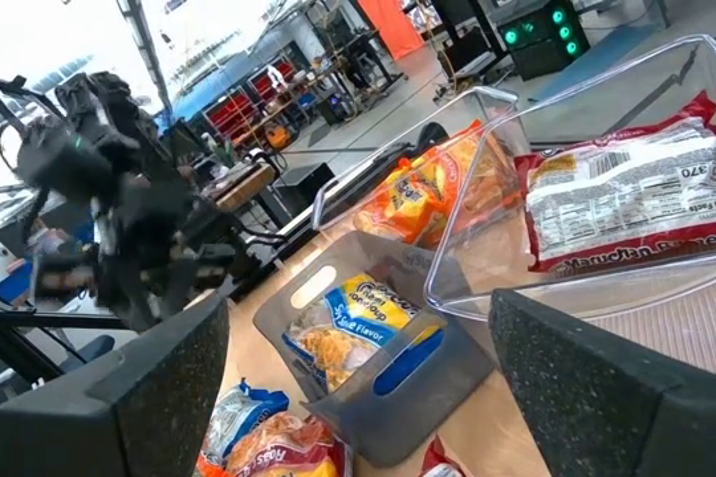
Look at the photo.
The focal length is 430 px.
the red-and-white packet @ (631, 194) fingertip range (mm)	259
